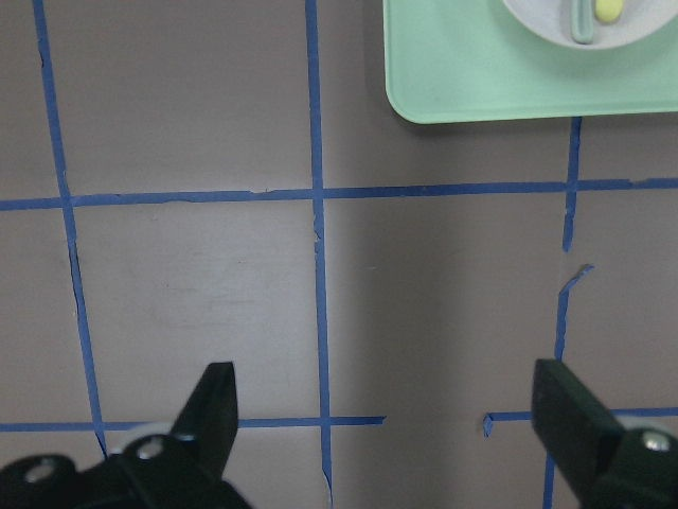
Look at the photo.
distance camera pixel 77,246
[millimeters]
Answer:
approx. 479 millimeters
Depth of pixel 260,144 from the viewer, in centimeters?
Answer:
approx. 45.9 centimeters
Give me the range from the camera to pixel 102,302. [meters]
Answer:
approx. 0.492 meters
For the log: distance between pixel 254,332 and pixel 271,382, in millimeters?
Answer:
approx. 57 millimeters
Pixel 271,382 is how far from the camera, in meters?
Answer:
approx. 0.510 meters
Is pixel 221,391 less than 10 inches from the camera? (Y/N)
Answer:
Y
